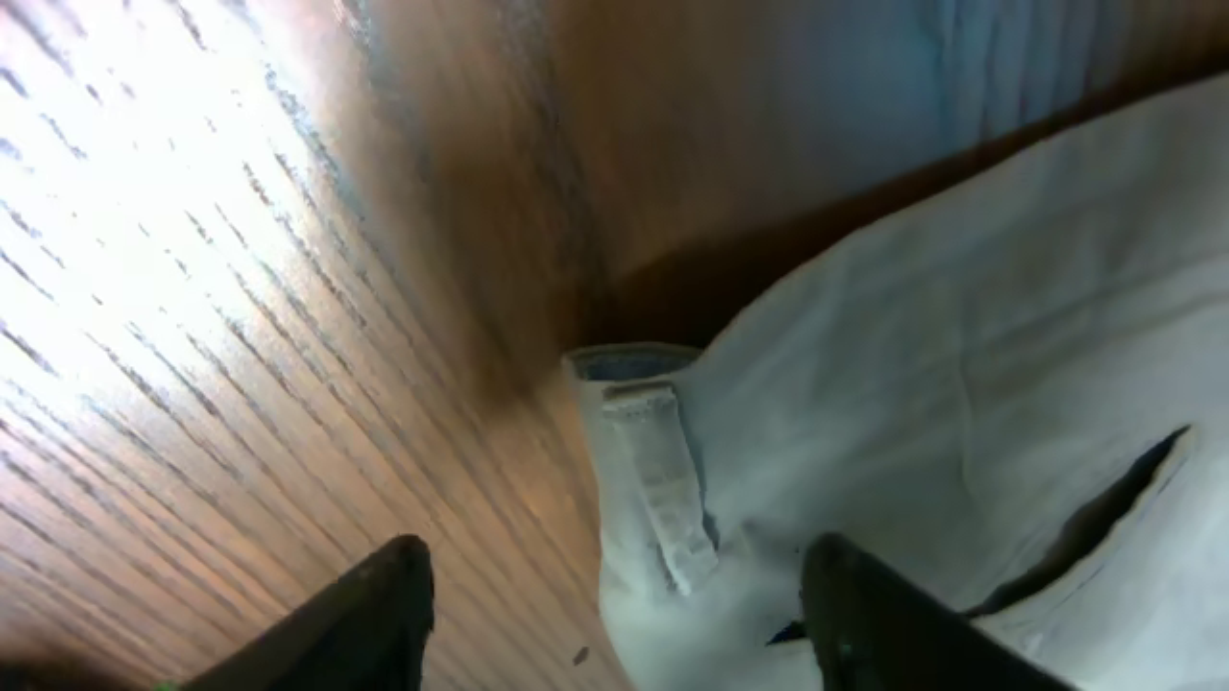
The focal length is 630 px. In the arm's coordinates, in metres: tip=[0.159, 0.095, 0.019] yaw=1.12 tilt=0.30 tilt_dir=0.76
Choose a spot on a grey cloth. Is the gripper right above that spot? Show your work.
Grey cloth: pixel (945, 382)
Going straight down, the gripper lands at: (566, 428)
Error right in the picture ≈ 0.081 m
Error up in the picture ≈ 0.003 m
Picture right, in the arm's axes = (cos(yaw), sin(yaw)) = (cos(1.12), sin(1.12)) = (0.436, 0.900)
Picture up, in the arm's axes = (-sin(yaw), cos(yaw)) = (-0.900, 0.436)
Move = error right · picture right + error up · picture up = 0.081 · (0.436, 0.900) + 0.003 · (-0.900, 0.436) = (0.033, 0.074) m
Goal = tip + move = (0.159, 0.095) + (0.033, 0.074) = (0.192, 0.169) m
Distance to move = √(0.033² + 0.074²) = 0.081 m
Lined up (within 0.02 m)? 0.081 ≥ 0.02, so no
